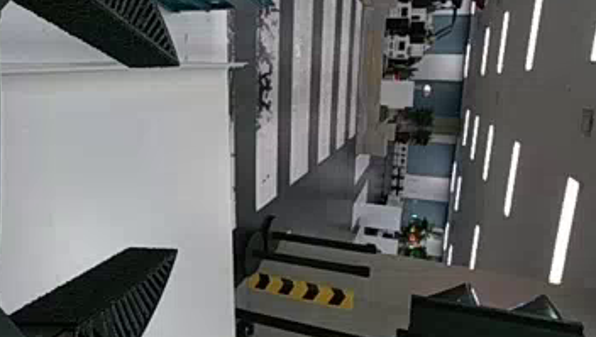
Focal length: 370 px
Camera distance of the surface at x=459, y=102?
Answer: Approximately 13.00 meters
depth of the surface at x=466, y=236
Answer: Approximately 9.75 meters
Looking at this photo, what's the depth of the surface at x=449, y=55?
Answer: Approximately 12.86 meters
